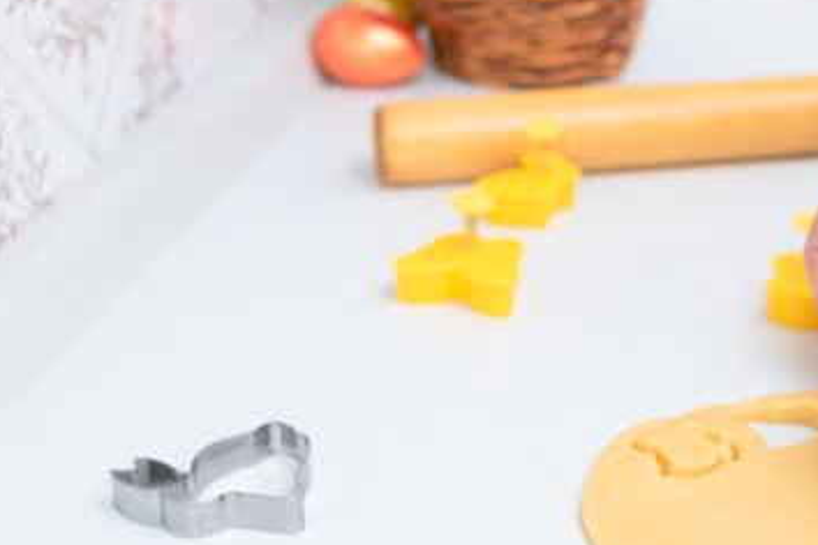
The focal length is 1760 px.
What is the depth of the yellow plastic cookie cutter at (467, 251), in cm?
90.5
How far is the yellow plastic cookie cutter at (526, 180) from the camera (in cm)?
100.6
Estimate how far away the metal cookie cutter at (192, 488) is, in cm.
71.6
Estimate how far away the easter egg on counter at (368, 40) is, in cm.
116.7
